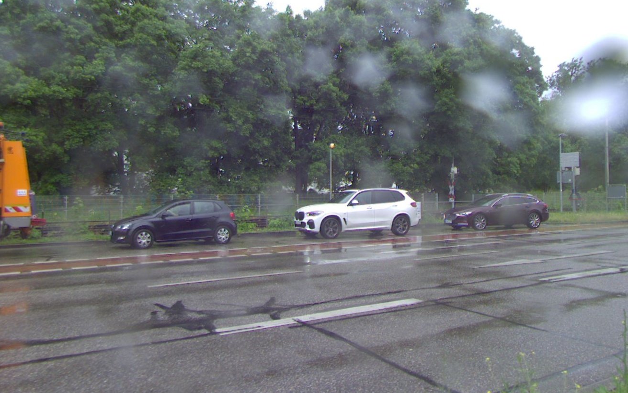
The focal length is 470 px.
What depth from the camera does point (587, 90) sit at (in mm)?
66906

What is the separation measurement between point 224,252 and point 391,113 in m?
24.2

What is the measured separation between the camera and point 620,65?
64.0 metres

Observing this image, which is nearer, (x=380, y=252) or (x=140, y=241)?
(x=140, y=241)

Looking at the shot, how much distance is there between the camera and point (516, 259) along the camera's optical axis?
9677mm

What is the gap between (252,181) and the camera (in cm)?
3112

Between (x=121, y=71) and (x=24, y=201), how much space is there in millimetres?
15747

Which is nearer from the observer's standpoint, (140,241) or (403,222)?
(140,241)

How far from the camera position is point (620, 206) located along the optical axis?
89.1ft

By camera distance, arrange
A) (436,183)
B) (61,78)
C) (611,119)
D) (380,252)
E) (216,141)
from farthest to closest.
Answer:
(611,119), (436,183), (216,141), (61,78), (380,252)

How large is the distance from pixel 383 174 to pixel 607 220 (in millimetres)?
14907

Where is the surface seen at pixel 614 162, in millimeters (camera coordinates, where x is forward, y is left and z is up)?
(54716, -34264, 3703)

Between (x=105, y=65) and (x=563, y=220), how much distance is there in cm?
2591

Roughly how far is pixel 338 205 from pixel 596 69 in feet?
230

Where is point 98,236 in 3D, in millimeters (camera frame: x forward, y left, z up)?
(15672, 7204, -1276)

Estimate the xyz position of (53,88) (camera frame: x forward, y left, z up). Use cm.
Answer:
(2424, 1372, 545)

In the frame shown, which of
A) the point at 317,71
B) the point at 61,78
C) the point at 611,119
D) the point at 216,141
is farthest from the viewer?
the point at 611,119

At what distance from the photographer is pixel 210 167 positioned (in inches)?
1214

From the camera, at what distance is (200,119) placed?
117 feet

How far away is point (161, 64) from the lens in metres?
27.6

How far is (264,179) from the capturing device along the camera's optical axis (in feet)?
106

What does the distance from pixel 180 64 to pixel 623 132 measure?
51681mm

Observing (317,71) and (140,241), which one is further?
(317,71)
